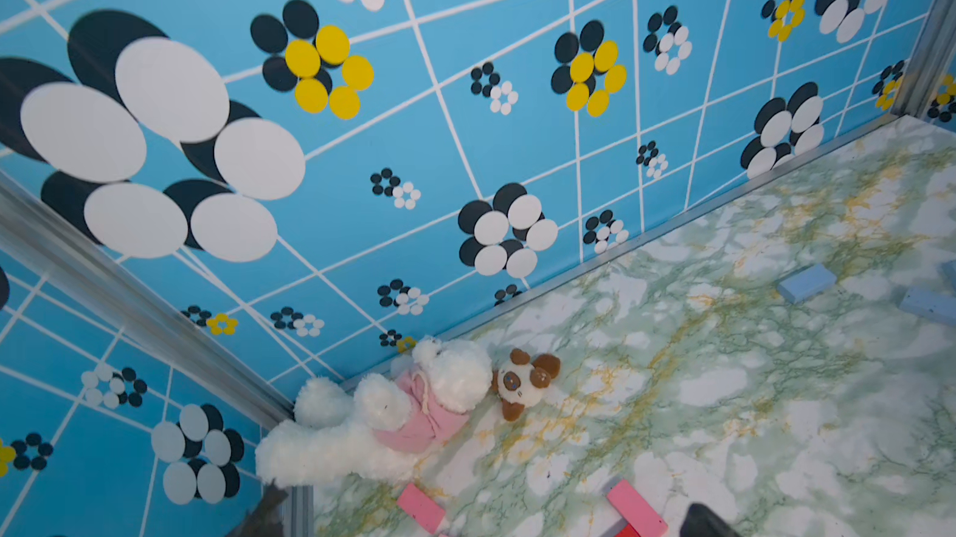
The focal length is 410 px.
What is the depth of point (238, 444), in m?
0.596
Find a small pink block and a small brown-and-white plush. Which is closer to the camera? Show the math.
Small pink block: at (634, 509), depth ~ 44.9 cm
Small brown-and-white plush: at (525, 378), depth ~ 56.5 cm
Compare the depths: 44.9 < 56.5
Closer to the camera: small pink block
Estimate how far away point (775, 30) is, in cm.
57.8
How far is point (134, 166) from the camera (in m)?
0.419
